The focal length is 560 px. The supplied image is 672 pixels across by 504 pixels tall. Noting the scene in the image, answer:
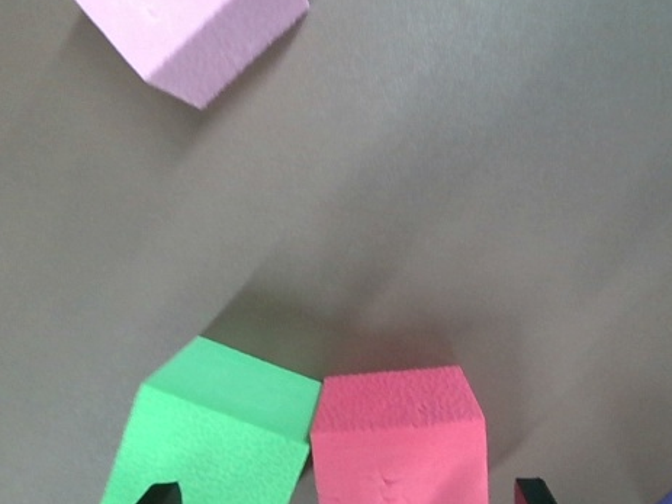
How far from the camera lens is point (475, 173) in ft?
0.761

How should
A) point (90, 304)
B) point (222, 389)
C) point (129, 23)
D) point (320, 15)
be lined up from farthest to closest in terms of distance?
1. point (90, 304)
2. point (320, 15)
3. point (222, 389)
4. point (129, 23)

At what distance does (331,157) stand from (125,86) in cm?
8.7

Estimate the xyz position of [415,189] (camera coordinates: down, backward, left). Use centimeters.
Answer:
(-2.6, -23.5, -3.4)

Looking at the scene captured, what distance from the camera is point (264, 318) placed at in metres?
0.246

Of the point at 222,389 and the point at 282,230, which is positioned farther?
the point at 282,230

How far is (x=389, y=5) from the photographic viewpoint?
0.228 metres

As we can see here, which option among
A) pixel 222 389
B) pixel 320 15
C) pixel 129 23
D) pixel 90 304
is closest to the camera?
pixel 129 23

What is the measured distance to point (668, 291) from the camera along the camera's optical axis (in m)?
0.231

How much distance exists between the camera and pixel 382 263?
23.9 cm

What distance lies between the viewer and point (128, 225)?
0.245m

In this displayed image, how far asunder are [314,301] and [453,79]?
0.109m

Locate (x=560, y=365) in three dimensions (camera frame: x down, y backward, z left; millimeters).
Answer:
(50, -238, -99)

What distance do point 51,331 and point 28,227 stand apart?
0.046 metres

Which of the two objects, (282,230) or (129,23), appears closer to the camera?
(129,23)

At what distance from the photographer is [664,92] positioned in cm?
22.2

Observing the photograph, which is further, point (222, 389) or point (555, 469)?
point (555, 469)

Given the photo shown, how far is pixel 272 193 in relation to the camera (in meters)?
0.239

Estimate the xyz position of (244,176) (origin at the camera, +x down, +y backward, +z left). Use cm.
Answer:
(-3.1, -23.9, 3.7)

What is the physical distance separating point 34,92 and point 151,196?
0.202ft

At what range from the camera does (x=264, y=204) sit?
0.240m

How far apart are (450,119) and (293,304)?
101 mm

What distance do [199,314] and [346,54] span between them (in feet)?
0.410
